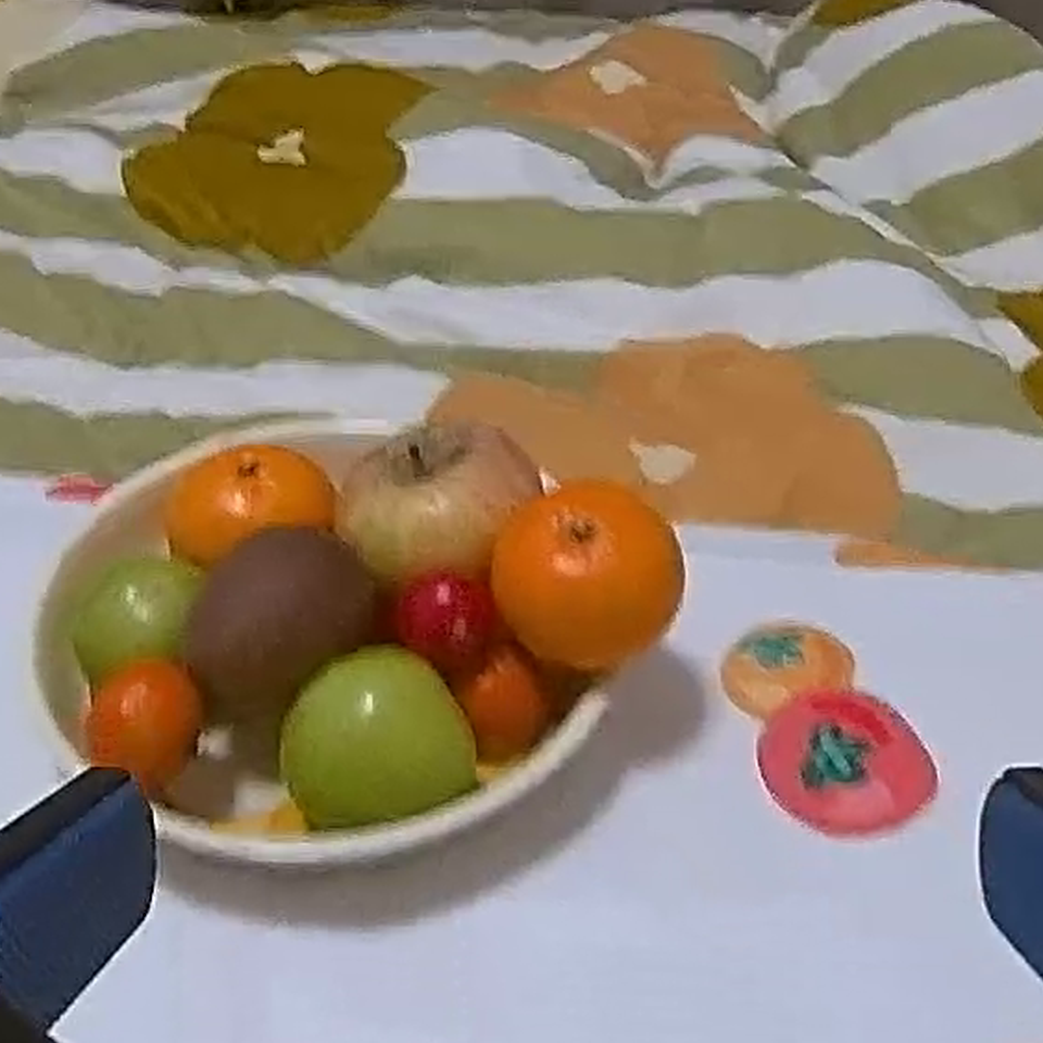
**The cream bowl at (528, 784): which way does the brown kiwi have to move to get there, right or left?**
Right

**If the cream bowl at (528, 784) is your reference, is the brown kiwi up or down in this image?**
Up

